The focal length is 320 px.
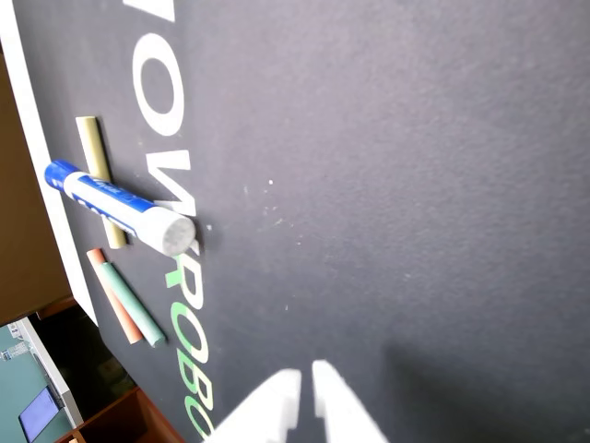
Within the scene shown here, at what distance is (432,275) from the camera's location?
80 mm

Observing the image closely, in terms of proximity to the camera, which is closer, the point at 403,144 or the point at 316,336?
the point at 403,144

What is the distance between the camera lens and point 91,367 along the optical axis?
2.067m

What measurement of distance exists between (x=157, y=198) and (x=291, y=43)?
0.112m

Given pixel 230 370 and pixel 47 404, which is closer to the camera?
pixel 230 370

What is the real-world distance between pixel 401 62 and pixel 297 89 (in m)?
0.029

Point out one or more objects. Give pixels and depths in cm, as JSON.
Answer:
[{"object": "marker", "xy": [115, 204], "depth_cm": 15.3}]

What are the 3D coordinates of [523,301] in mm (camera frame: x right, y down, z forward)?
(49, 16, 68)

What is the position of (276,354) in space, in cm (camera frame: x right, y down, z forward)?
(-0.7, 5.5, 13.7)

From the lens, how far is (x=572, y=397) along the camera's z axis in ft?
0.219

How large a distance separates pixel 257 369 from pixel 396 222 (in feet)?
0.354

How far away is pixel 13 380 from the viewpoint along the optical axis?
5.184ft

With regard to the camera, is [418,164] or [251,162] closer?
[418,164]

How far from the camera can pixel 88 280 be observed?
318mm

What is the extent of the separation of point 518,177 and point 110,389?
2589 mm

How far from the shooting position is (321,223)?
98 millimetres

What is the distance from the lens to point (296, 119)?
9.2 centimetres

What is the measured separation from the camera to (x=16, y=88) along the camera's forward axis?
0.926 ft
